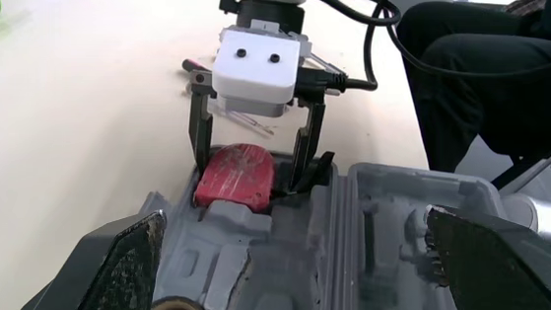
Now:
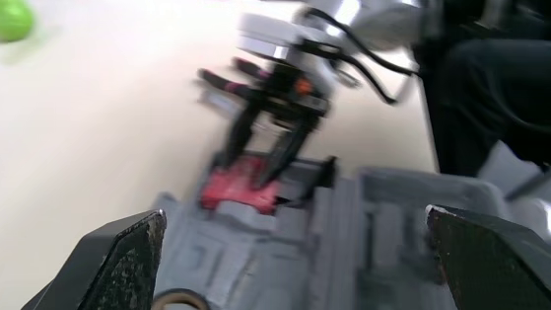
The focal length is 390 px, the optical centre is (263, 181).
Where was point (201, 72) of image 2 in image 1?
[185, 63]
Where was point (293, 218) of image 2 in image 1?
[290, 218]
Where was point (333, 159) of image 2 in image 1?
[331, 155]
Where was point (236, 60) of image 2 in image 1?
hidden
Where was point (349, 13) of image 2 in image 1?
moved
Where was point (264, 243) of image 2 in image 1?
[261, 245]
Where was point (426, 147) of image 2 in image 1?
[419, 143]
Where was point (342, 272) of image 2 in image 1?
[344, 276]
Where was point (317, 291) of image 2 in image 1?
[320, 296]
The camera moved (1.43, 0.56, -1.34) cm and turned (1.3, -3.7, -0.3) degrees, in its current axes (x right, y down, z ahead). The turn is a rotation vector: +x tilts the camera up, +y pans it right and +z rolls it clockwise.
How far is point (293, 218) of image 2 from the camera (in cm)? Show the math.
Match in image 1: (290, 218)
Lens distortion: small
With the camera's turn undone = (290, 218) rotated by (-1.3, 3.7, 0.3) degrees = (315, 227)
Shift in x = 315 - 293 = 22 px
Pixels from centre = 315 - 263 = 52 px
Depth = (focal length × move right - pixels from centre × move ahead) / shift = (390 × 1.43 - 52 × (-1.34)) / 22 = (557.7 - (-69.68)) / 22 = 627.38 / 22 = 28.5 cm
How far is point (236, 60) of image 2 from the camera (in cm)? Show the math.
Match in image 1: hidden, so can't triangulate
Depth by eye ≈ 50.8 cm
